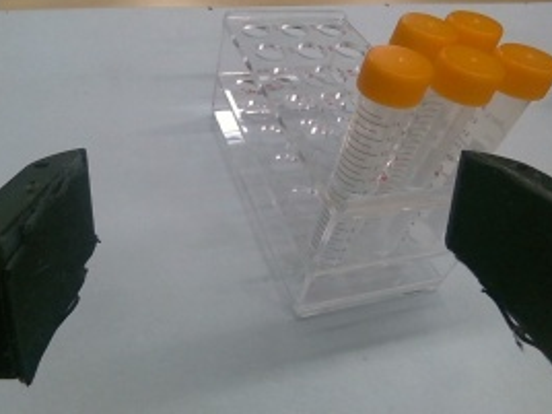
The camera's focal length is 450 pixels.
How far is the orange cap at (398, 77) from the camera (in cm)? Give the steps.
Real size: about 2.0 cm
Endpoints: (362, 65), (427, 87)
Size in pixels = sqrt((427 - 362)^2 + (87 - 65)^2) = 69 px
Distance = focal length * real size / size in pixels = 450 * 2.0 / 69 = 13.0 cm
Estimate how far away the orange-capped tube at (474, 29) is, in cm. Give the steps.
Real size: about 1.8 cm
Endpoints: (447, 22), (498, 36)
Size in pixels = sqrt((498 - 447)^2 + (36 - 22)^2) = 53 px
Distance = focal length * real size / size in pixels = 450 * 1.8 / 53 = 15.3 cm
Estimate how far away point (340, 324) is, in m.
0.204
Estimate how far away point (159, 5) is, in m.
0.471
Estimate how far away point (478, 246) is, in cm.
9.1
